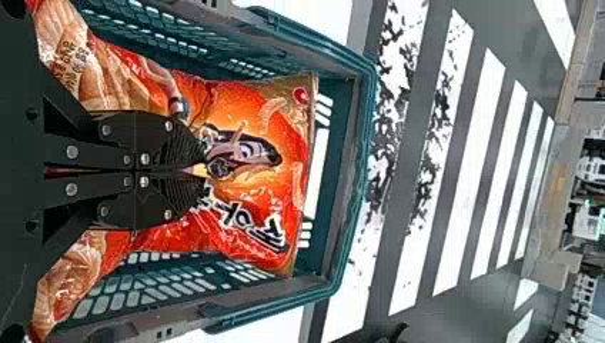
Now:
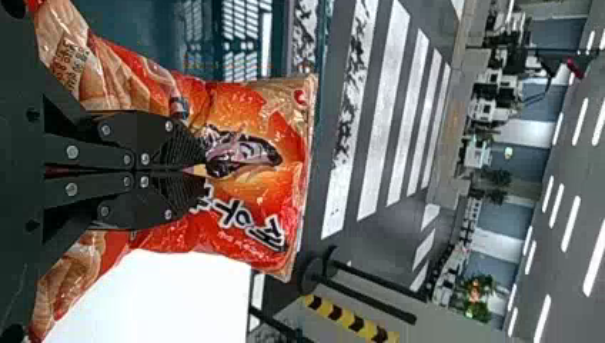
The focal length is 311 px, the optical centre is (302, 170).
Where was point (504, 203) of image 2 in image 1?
out of view
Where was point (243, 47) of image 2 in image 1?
hidden
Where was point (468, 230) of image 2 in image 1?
[579, 316]
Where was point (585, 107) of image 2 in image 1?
out of view
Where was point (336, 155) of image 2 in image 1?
[412, 219]
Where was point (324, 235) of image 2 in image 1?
[393, 310]
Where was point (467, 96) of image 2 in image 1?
[575, 155]
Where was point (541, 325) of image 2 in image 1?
out of view
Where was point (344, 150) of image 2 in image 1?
[421, 214]
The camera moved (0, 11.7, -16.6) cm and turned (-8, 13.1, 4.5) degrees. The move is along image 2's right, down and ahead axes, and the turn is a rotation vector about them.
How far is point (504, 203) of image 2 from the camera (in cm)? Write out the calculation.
In image 1: out of view, so can't triangulate
Depth ~ 1318.1 cm
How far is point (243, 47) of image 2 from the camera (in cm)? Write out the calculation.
In image 1: hidden, so can't triangulate
Depth ~ 49.1 cm
